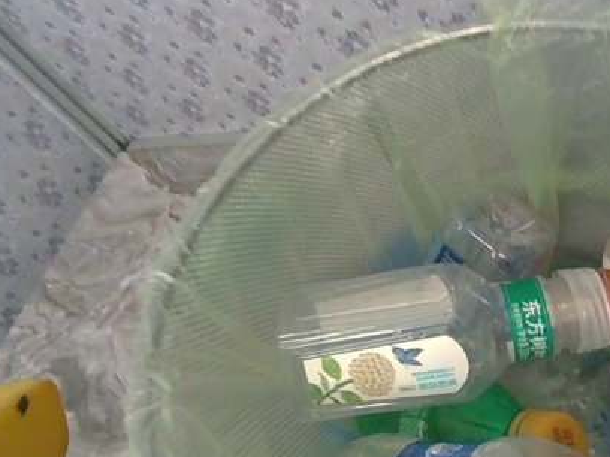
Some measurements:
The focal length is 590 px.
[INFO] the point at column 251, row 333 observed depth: 0.301 m
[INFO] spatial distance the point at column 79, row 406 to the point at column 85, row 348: 0.071 m
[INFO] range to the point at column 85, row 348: 0.700 m
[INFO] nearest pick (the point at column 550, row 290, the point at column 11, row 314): The point at column 550, row 290
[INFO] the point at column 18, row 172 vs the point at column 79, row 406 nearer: The point at column 79, row 406
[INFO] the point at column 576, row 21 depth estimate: 0.234 m
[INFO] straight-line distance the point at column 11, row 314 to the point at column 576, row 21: 0.836 m
